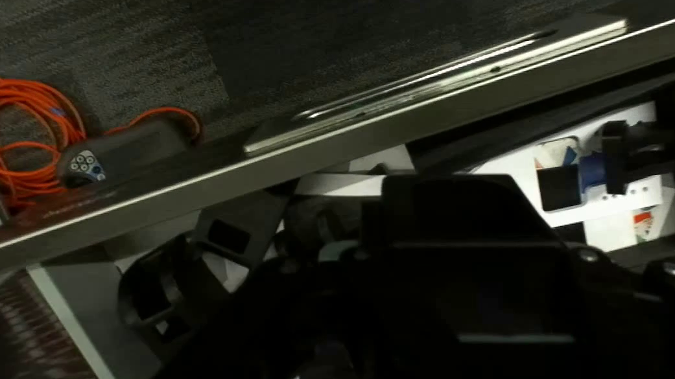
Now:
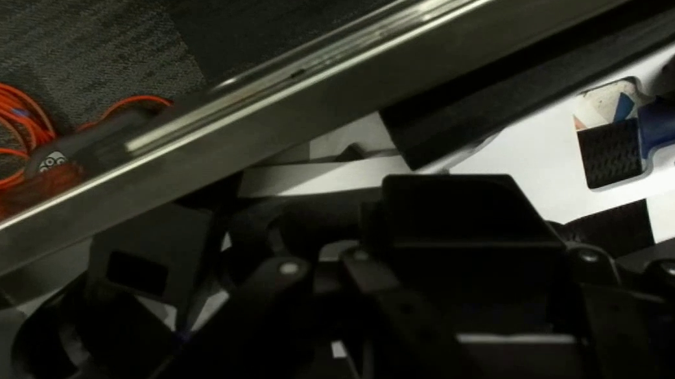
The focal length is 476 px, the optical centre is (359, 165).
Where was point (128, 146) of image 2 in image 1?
[246, 150]
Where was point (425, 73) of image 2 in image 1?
[439, 123]
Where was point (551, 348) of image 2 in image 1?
on the gripper
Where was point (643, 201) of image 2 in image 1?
[581, 223]
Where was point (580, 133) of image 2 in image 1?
[538, 171]
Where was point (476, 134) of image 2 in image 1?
[467, 164]
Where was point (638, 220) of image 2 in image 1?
[577, 237]
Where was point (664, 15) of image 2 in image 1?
[589, 101]
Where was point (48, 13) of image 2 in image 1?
[96, 26]
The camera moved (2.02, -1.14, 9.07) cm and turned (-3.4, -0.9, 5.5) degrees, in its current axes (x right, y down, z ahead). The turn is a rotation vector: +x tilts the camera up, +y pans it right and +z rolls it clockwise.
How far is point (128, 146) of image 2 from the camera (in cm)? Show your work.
Match in image 1: (246, 150)
Lens distortion: small
Corrected for the turn = (246, 150) rotated by (3.4, 0.9, -5.5) degrees = (251, 132)
Shift in x = 251 − 128 = 123 px
Pixels from centre = 251 − 359 = -108 px
Depth = (focal length × move right − pixels from centre × move ahead) / shift = (476 × 2.02 − (-108) × 9.07) / 123 = (961.52 − (-979.56)) / 123 = 1941.08 / 123 = 15.8 cm
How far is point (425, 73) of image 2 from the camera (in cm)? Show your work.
Match in image 1: (439, 123)
Lens distortion: small
Corrected for the turn = (439, 123) rotated by (3.4, 0.9, -5.5) degrees = (442, 86)
Shift in x = 442 − 425 = 17 px
Pixels from centre = 442 − 359 = 83 px
Depth = (focal length × move right − pixels from centre × move ahead) / shift = (476 × 2.02 − 83 × 9.07) / 17 = (961.52 − 752.81) / 17 = 208.71 / 17 = 12.3 cm
